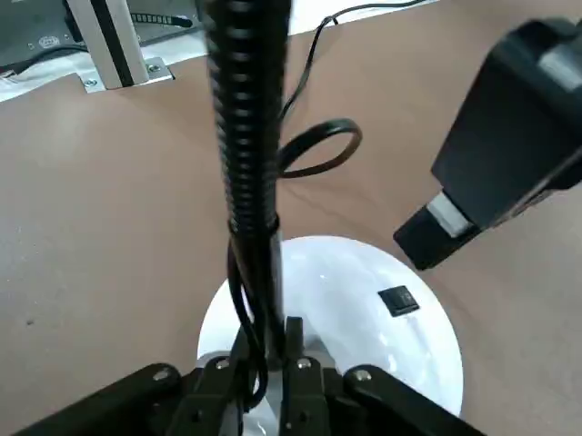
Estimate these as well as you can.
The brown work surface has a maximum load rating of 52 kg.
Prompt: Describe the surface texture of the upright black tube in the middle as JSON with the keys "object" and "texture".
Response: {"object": "upright black tube", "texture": "ribbed"}

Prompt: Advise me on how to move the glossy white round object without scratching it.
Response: Grip it gently with soft pads

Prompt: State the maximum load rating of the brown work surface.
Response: The brown work surface is rated for a maximum load of 52 kg.

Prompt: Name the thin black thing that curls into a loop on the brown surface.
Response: A cable

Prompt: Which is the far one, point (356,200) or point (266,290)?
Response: point (356,200)

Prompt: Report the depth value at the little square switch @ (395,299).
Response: approx. 0.200 meters

